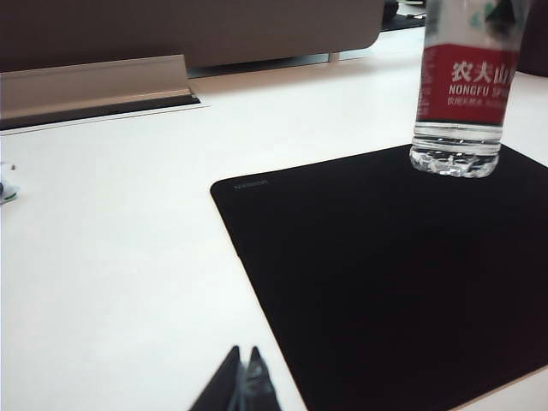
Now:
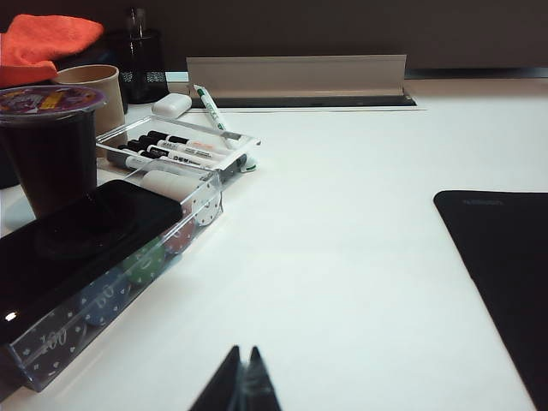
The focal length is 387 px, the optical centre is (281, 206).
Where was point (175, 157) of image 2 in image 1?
out of view
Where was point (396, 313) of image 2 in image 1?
[166, 312]
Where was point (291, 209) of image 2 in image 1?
[59, 232]
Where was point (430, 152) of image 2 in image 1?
[211, 146]
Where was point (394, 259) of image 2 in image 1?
[168, 258]
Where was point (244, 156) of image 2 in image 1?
[1, 185]
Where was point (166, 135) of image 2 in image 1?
out of view
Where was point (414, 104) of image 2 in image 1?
[199, 101]
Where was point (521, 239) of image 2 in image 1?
[281, 211]
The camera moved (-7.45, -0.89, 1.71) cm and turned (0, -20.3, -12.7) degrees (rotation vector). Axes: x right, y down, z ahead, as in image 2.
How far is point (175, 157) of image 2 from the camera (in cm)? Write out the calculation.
In image 1: out of view, so can't triangulate
Depth by eye ≈ 43.0 cm
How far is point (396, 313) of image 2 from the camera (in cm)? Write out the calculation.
In image 1: (166, 312)
Lens distortion: small
Corrected for the turn = (166, 312) rotated by (0, 20.3, 12.7) degrees = (286, 295)
Parallax in x = 286 - 396 = -110 px
Pixels from centre = 286 - 281 = 5 px
Depth = (focal length * move right - pixels from centre * move ahead) / parallax = (387 * (-7.45) - 5 * 1.71) / (-110) = (-2883.15 - 8.55) / (-110) = -2891.7 / (-110) = 26.3 cm
